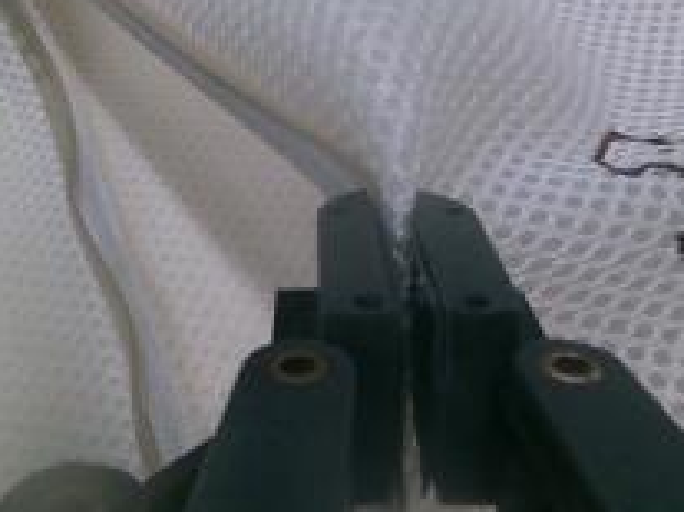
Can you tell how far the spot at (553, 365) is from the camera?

The distance from the camera to the spot at (553, 365) is 74 millimeters.

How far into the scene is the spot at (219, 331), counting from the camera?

From the viewpoint of this photo, the spot at (219, 331) is 130 millimeters away.

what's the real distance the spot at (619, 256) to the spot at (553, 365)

The spot at (553, 365) lies at a distance from the spot at (619, 256) of about 54 millimeters.

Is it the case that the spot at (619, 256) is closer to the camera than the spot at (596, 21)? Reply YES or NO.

YES.

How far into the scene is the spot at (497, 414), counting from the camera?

The spot at (497, 414) lies at roughly 81 millimeters from the camera.

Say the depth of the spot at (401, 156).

The z-distance from the camera to the spot at (401, 156) is 120 millimeters.

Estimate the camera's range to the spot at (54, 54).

Along the camera's viewing axis, the spot at (54, 54) is 176 millimeters out.

